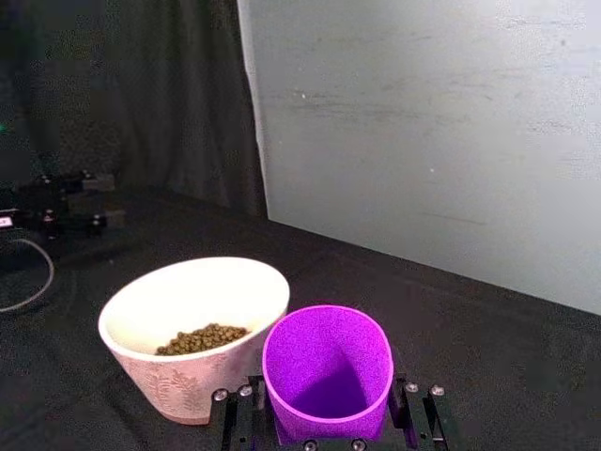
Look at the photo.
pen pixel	not found
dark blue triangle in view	false
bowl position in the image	(192, 316)
